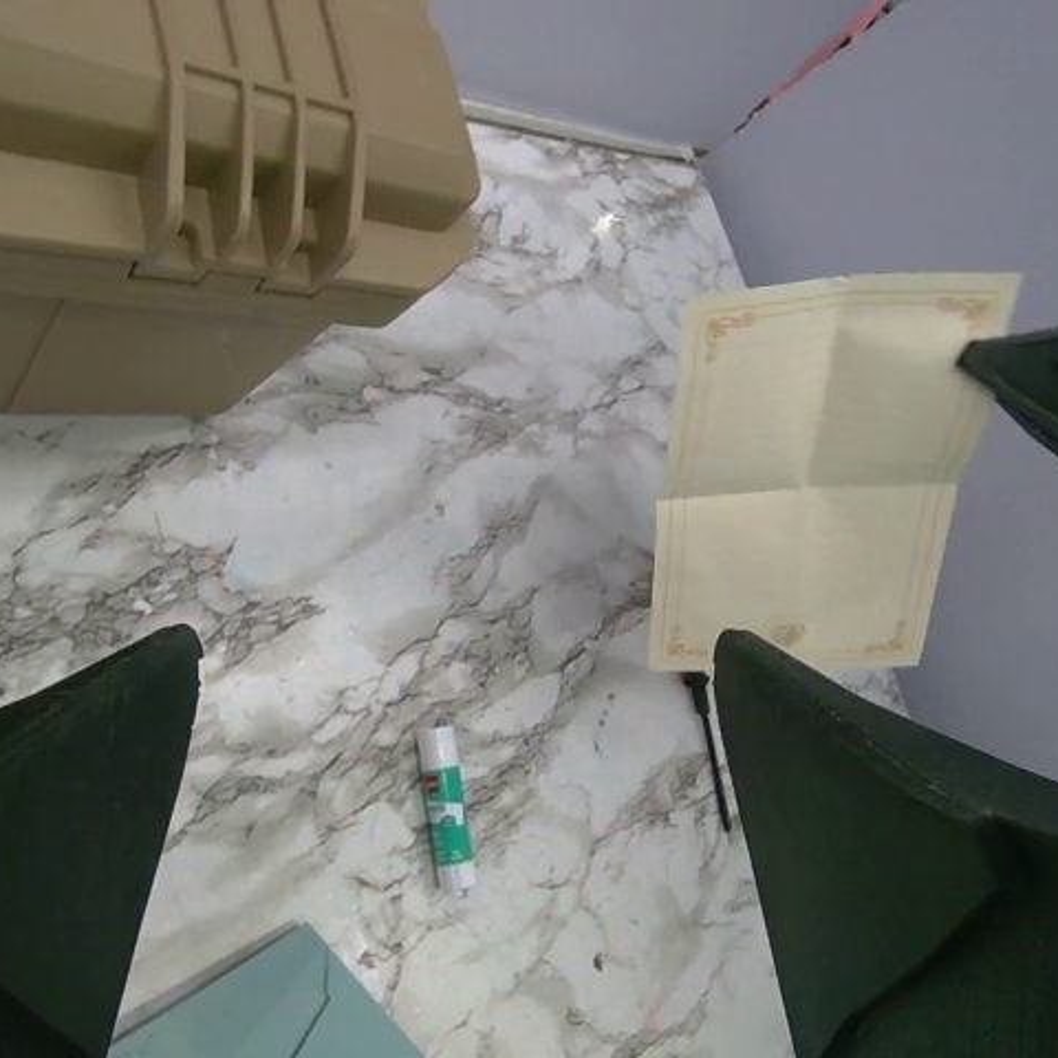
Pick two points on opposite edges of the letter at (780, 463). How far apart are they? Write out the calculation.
Real span ≈ 14.1 cm
Edge pixels: (668, 446), (958, 490)
Apparent span = √((958 − 668)² + (490 − 446)²) = 293 px
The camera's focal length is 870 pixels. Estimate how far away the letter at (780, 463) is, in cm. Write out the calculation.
Distance = focal length × real span / apparent span = 870 × 14.1 / 293 = 41.9 cm
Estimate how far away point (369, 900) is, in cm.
41.8
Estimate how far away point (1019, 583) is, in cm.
74.0
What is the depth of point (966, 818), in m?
0.071
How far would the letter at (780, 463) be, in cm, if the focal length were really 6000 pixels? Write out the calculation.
Distance = focal length × real span / apparent span = 6000 × 14.1 / 293 = 288.7 cm
